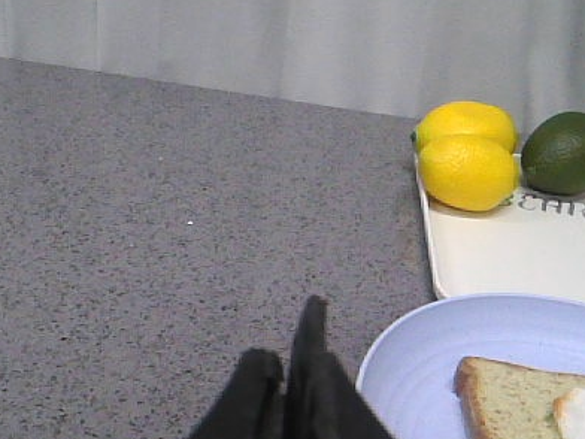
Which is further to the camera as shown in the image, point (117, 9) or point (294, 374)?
point (117, 9)

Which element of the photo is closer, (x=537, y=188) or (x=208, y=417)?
(x=208, y=417)

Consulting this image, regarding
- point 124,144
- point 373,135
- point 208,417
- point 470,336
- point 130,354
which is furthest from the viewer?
point 373,135

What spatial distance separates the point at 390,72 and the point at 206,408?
1.538ft

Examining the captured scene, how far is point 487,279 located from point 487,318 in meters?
0.08

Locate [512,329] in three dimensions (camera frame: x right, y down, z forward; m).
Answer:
(0.123, 0.062, 0.409)

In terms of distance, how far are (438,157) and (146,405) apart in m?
0.30

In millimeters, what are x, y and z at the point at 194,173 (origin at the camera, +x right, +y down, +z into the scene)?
(-76, -35, 567)

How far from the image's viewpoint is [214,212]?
517mm

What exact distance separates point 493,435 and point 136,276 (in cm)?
22.3

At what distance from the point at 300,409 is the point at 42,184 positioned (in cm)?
45.4

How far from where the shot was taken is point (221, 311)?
41.6cm

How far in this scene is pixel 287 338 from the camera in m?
0.40

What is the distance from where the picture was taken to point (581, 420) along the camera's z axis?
327 millimetres

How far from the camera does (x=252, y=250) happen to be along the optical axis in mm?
479

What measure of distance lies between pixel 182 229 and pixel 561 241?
276 millimetres

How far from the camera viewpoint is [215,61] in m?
0.73

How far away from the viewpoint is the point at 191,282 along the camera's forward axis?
436 mm

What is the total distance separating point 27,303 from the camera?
0.40 metres

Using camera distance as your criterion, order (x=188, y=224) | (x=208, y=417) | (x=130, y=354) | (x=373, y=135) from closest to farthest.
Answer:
(x=208, y=417)
(x=130, y=354)
(x=188, y=224)
(x=373, y=135)

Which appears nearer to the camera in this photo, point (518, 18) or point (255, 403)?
point (255, 403)

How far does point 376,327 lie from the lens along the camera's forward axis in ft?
1.38

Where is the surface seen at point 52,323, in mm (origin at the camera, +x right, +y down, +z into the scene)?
(-127, 55, 389)
